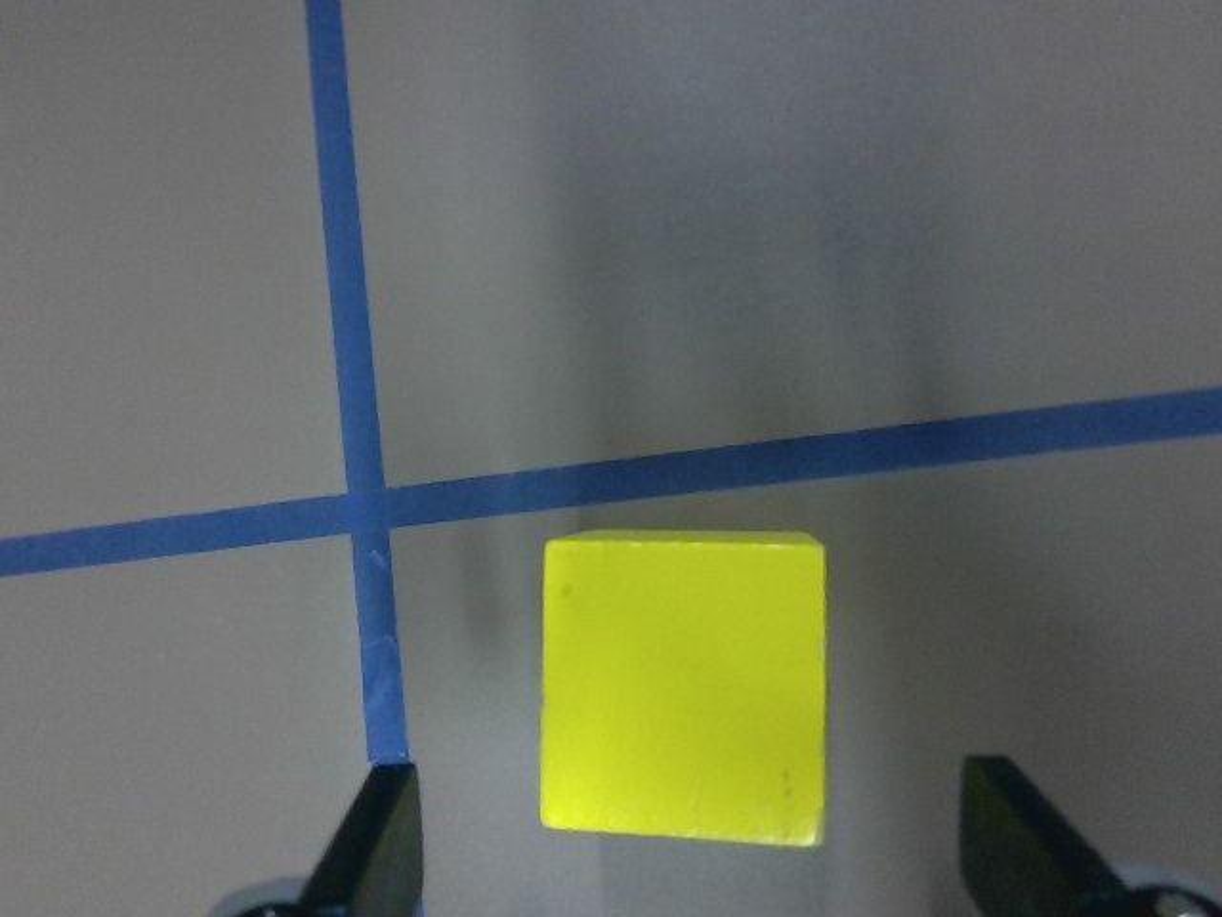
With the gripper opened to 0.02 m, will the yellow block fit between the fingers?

No.

